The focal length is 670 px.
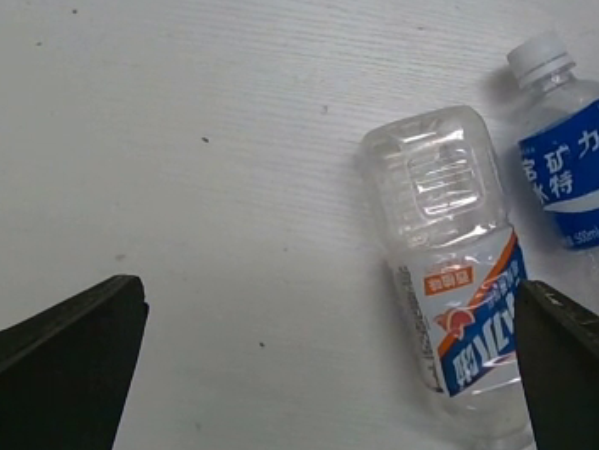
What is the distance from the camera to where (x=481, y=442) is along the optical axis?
345 mm

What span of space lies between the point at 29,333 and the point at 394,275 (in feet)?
0.84

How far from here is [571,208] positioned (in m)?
0.33

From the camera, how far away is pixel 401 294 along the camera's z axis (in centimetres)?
34.2

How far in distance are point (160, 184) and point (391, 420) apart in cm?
18.9

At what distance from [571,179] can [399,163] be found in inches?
3.52

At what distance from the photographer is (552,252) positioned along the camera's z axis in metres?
0.38

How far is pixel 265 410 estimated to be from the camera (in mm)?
382

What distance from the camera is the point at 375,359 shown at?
383 mm

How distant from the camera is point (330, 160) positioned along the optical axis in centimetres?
38.5

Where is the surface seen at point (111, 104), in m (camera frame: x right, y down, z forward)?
(-0.107, -0.069, 0.387)

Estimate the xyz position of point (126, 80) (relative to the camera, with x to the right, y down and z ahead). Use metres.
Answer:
(-0.098, -0.082, 0.387)

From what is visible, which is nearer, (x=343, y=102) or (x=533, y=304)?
(x=533, y=304)

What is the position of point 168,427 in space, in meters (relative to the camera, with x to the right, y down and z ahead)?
(-0.073, 0.114, 0.383)

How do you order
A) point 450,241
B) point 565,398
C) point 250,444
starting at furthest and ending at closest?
point 250,444
point 450,241
point 565,398

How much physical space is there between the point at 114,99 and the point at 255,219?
0.11m

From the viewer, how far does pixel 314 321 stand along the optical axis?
38.3cm

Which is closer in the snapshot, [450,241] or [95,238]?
[450,241]

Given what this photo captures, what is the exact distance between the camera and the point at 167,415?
0.38 meters

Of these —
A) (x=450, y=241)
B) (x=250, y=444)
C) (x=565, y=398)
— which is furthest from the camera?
(x=250, y=444)

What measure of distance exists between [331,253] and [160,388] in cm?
12.3

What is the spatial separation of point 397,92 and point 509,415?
0.19m
